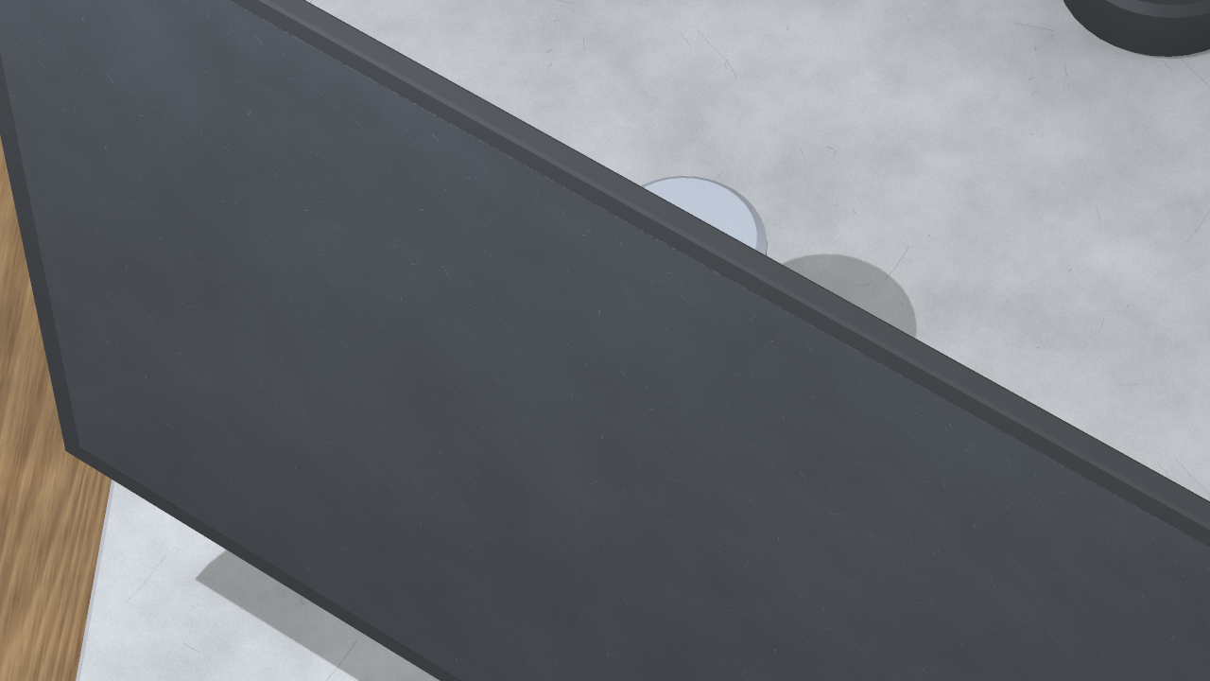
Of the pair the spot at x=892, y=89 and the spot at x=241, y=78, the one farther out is the spot at x=892, y=89.
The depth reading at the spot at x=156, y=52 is 1.36 meters.
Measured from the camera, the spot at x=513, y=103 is 1.90 meters away.
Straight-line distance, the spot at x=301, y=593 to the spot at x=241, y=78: 0.31 meters.
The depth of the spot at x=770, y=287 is 1.23 meters.
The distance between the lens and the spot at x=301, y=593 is 1.59 meters.
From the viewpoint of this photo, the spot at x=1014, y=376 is 1.82 meters away.
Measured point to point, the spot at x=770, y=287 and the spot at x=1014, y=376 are 0.60 meters apart.
